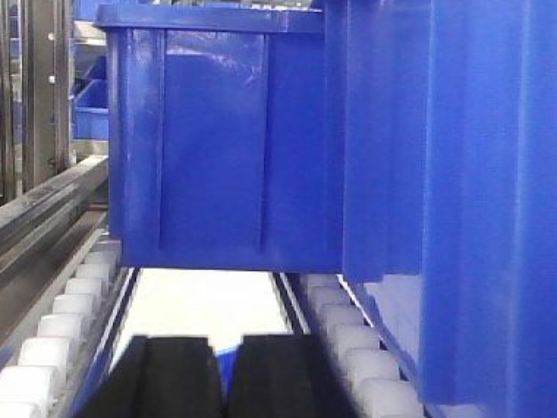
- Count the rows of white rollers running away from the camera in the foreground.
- There are two rows of white rollers.
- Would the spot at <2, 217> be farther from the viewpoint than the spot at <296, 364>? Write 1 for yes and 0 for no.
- 1
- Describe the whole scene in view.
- Large blue plastic bins sit above a metal-framed rack fitted with rows of white rollers. Dark gripper fingers show at the bottom edge, with a bright pale area between the roller rows. More shelving and blue containers are visible in the background on the left.
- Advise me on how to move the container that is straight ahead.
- Grip it firmly by its rim and guide it steadily along the rollers, keeping it from bumping the container beside it.
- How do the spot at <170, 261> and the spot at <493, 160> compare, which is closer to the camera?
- the spot at <493, 160>
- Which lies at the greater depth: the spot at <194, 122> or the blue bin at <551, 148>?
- the spot at <194, 122>
